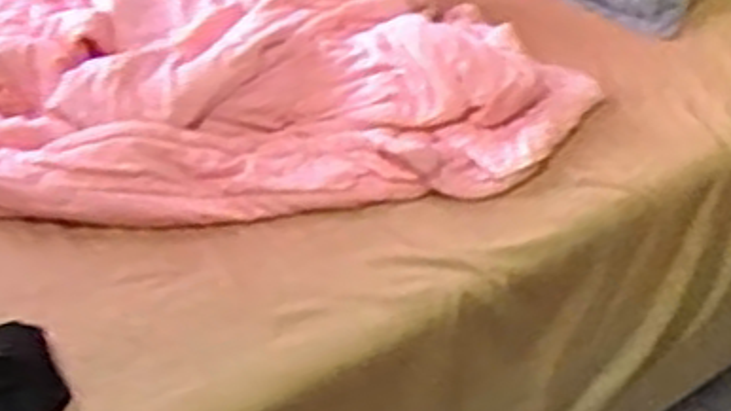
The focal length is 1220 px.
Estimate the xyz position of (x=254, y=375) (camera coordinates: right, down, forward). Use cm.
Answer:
(-13.4, 20.6, 148.4)

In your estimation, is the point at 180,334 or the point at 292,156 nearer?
the point at 180,334

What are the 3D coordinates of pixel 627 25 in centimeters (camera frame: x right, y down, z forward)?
(42.2, -28.9, 193.7)

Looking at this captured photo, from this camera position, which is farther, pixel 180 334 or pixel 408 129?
pixel 408 129

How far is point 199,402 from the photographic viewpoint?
147.2 centimetres

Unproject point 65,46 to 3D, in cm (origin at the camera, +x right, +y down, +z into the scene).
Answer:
(-45.8, -24.3, 186.4)

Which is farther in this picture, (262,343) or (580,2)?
(580,2)

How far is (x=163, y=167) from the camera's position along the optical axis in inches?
66.26

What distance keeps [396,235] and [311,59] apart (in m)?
0.335

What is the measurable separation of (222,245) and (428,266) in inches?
11.29

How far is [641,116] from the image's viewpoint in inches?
70.65

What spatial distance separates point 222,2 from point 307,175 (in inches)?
18.62

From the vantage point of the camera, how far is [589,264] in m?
1.605

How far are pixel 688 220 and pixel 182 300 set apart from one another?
2.283 feet

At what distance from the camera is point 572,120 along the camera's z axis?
5.676ft

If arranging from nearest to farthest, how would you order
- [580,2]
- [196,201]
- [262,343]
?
1. [262,343]
2. [196,201]
3. [580,2]

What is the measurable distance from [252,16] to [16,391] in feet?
2.273

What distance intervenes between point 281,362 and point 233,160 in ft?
1.120

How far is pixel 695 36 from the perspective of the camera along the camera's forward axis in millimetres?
1836

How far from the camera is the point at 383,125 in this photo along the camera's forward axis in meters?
1.748

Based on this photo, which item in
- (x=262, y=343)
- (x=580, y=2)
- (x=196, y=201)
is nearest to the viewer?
(x=262, y=343)

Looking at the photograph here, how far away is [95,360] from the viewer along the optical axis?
149.4 centimetres

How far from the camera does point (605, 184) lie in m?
1.646
